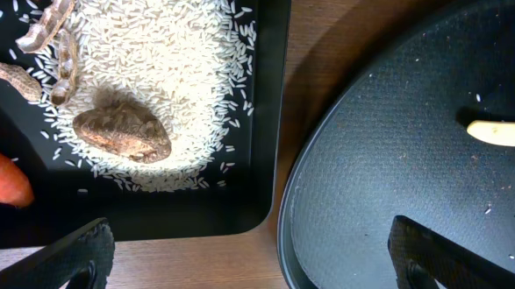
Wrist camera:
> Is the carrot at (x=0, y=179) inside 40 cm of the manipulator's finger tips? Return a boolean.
true
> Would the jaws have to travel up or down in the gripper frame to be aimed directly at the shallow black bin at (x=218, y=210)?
down
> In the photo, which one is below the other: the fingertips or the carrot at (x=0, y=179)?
the fingertips
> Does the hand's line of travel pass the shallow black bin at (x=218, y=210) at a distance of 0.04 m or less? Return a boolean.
false
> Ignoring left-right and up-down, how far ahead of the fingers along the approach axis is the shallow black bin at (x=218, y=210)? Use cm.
9.3
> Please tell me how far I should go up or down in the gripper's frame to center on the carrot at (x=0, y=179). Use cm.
down: 3.3
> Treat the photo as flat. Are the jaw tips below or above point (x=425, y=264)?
above
